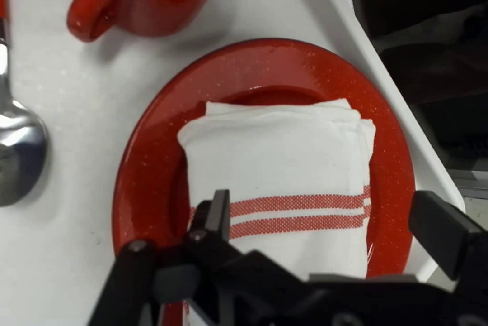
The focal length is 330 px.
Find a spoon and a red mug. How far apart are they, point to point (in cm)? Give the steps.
Spoon: pixel (7, 141), depth ≈ 18.6 cm
Red mug: pixel (148, 17), depth ≈ 19.8 cm
Offset in the image plane ≈ 10.6 cm
Depth offset = 19.8 − 18.6 = 1.2 cm
Distance = √(offset in the image plane² + depth offset²) = √(10.6² + 1.2²) = 10.7 cm
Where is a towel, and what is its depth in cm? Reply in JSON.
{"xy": [284, 154], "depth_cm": 22.4}
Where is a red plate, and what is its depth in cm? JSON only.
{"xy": [266, 71], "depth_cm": 25.3}
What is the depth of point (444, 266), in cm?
13.4
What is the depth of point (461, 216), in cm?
13.3
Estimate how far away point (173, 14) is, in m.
0.199
